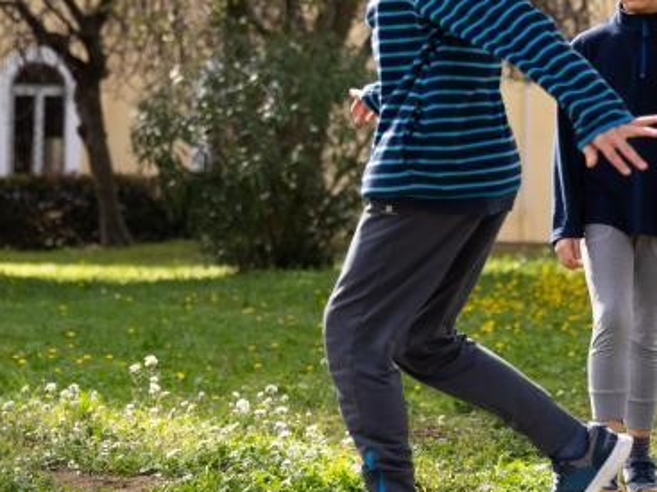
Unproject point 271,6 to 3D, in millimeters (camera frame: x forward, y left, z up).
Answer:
(17628, 578, 2432)

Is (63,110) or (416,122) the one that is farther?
(63,110)

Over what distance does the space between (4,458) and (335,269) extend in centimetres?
1054

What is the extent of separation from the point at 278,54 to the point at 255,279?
234 cm

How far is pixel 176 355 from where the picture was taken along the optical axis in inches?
372

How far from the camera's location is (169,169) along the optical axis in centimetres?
1655

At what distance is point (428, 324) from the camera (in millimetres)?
4183

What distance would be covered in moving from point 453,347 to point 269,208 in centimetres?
1207

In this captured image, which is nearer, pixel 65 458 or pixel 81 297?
pixel 65 458

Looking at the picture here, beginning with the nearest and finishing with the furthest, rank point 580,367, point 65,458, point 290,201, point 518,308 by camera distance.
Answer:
point 65,458 < point 580,367 < point 518,308 < point 290,201

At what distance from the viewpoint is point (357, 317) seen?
411 cm

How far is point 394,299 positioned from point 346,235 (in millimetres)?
12816

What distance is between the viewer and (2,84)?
27323mm

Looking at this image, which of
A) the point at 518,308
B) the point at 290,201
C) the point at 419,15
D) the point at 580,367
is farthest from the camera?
the point at 290,201

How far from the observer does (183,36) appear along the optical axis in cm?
1929

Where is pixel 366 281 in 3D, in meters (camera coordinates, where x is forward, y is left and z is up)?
(4.08, -0.09, -0.08)

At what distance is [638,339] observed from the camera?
17.7 feet

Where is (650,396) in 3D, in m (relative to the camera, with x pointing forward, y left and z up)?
(5.43, -1.02, -0.48)

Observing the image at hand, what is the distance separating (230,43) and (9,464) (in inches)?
436

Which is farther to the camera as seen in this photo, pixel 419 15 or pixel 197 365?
pixel 197 365

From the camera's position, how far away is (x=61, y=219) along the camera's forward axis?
84.8ft

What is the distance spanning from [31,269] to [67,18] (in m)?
5.72

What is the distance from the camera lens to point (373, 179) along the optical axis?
4.07m
